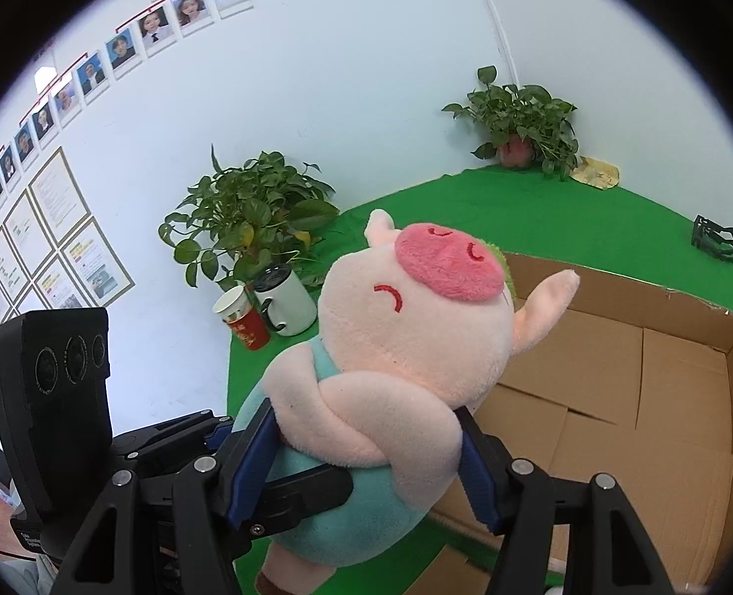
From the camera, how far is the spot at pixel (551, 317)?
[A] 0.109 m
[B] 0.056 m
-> A
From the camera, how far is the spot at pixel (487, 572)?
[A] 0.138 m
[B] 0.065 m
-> A
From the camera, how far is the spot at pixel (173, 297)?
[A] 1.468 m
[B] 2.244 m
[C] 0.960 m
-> C
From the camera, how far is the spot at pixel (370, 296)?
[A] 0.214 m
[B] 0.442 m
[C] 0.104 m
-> C
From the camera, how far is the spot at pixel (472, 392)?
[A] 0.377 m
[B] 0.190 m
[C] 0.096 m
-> C
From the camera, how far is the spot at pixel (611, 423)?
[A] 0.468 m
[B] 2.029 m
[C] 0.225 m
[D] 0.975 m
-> C
